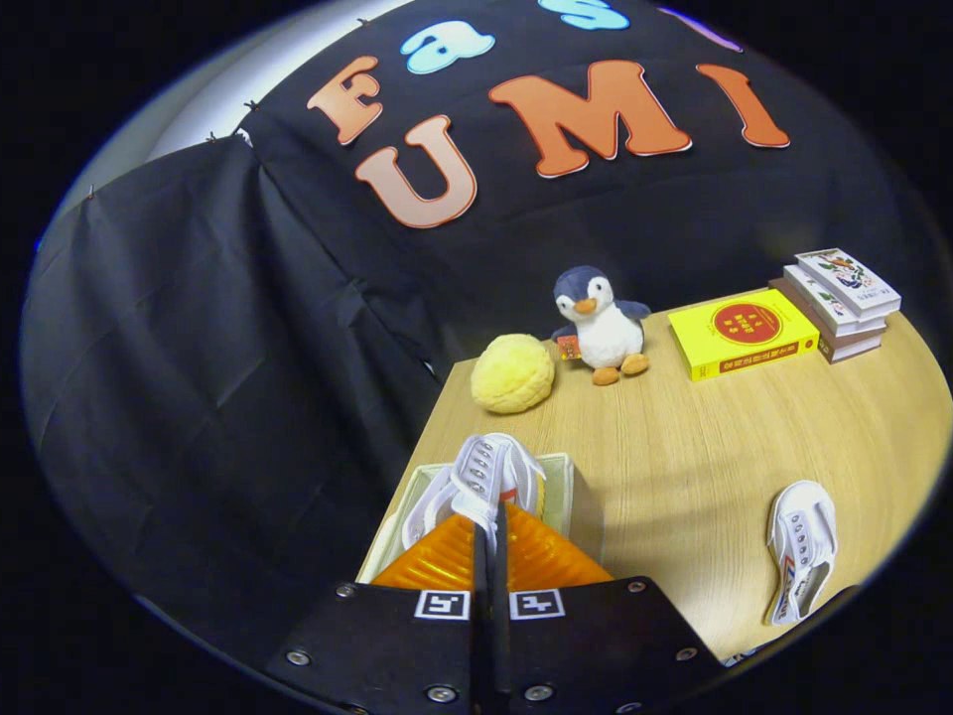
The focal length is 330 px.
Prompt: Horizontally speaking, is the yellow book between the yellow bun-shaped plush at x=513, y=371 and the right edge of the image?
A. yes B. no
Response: A

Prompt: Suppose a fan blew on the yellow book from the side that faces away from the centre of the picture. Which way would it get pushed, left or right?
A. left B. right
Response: A

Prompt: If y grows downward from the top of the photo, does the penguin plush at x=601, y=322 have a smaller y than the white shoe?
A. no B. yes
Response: B

